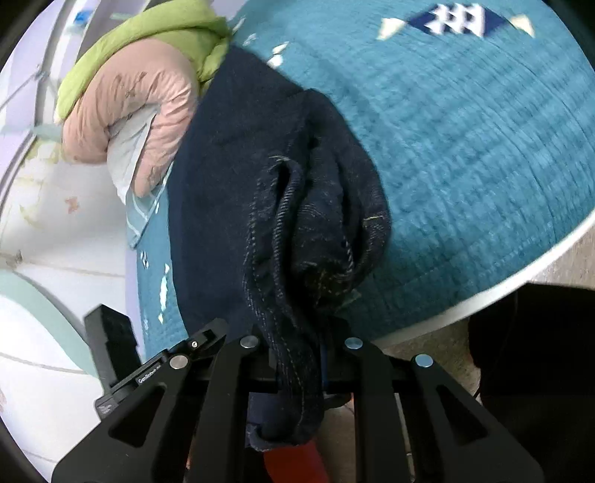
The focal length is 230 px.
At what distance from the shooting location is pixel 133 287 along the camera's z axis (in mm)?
728

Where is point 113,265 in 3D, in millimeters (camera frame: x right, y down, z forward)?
(-757, 94, 716)

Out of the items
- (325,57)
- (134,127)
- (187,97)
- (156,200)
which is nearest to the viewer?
(325,57)

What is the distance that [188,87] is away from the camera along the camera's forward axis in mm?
403

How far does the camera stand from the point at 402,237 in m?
0.13

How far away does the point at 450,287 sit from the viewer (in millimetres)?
102

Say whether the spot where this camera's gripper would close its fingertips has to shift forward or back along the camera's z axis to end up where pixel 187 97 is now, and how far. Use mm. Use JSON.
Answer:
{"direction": "forward", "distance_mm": 286}

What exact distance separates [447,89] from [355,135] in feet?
0.27

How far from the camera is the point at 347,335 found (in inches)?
3.36

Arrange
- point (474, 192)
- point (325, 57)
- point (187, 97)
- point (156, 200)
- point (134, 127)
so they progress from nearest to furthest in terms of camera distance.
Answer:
1. point (474, 192)
2. point (325, 57)
3. point (187, 97)
4. point (134, 127)
5. point (156, 200)

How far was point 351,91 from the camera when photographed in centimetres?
16.4

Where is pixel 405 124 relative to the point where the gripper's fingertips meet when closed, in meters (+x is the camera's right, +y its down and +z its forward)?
(0.074, -0.118, 0.001)

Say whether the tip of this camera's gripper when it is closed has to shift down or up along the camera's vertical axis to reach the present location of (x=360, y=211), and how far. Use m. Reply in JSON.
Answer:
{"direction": "up", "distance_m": 0.055}

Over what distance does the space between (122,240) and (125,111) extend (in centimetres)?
59.3

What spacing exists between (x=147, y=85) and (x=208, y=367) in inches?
23.94

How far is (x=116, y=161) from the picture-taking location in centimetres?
52.4

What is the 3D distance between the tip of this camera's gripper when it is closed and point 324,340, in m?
0.05

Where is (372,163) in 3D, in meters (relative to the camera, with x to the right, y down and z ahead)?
(0.051, -0.054, 0.144)

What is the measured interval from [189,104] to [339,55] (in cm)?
42.3

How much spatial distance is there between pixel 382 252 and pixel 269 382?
0.314ft

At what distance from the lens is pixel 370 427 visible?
40 millimetres

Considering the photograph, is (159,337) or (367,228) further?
(159,337)

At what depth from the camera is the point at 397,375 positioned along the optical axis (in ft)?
0.21

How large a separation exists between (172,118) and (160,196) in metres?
0.29

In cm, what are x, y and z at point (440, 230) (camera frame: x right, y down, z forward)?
(8.0, -0.7, 11.0)

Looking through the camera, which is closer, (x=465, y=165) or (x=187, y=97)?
(x=465, y=165)

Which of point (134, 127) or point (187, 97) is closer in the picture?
point (187, 97)
